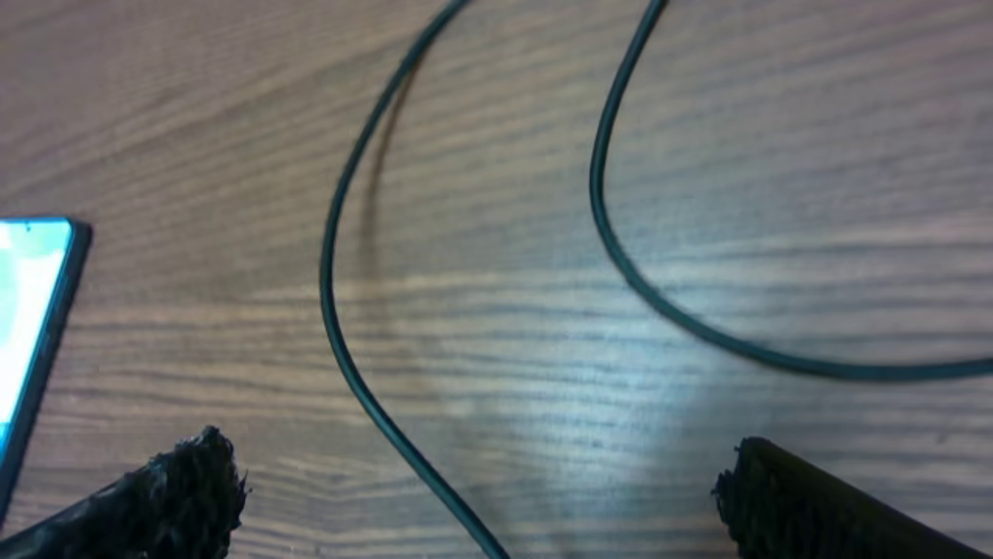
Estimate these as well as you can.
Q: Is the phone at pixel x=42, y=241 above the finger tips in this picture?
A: Yes.
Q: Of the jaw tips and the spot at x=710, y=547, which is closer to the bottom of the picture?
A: The spot at x=710, y=547.
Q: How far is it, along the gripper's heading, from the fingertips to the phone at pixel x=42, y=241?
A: Approx. 16.8 cm.
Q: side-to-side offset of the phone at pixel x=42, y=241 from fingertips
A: 23.3 cm left.
